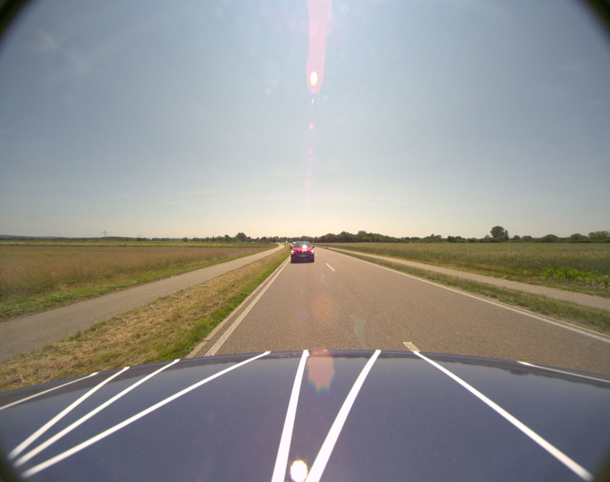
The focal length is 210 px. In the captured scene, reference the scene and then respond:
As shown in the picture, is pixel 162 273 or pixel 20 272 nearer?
pixel 20 272

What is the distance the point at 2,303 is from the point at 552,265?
26046mm

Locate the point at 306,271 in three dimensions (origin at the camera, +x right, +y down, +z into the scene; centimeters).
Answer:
(1, 156, 1195)

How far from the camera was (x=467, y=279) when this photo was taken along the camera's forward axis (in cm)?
1179

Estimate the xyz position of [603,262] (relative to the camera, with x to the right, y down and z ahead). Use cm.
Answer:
(1910, 124, 1377)

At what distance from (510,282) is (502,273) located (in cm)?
275

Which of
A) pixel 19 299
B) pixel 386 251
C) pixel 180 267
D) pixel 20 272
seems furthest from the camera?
pixel 386 251

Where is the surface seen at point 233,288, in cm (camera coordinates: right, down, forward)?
(-254, 157, 750)

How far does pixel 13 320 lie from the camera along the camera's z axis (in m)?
5.70

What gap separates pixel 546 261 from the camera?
46.1ft

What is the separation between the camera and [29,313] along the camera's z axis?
618 cm

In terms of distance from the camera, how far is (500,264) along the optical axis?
14583 millimetres

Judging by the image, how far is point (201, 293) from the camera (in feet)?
25.1

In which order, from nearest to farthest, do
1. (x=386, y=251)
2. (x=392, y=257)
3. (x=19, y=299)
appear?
(x=19, y=299), (x=392, y=257), (x=386, y=251)

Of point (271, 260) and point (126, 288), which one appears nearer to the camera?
point (126, 288)

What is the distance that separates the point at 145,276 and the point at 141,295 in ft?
14.5

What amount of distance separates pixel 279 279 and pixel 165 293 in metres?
4.69

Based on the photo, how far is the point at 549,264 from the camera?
13612mm

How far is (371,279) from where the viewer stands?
358 inches

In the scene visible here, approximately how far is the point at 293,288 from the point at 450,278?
8.19 metres

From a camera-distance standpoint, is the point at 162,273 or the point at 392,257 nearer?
the point at 162,273

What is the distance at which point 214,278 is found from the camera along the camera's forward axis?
40.2 feet

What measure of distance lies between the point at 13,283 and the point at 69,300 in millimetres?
1651
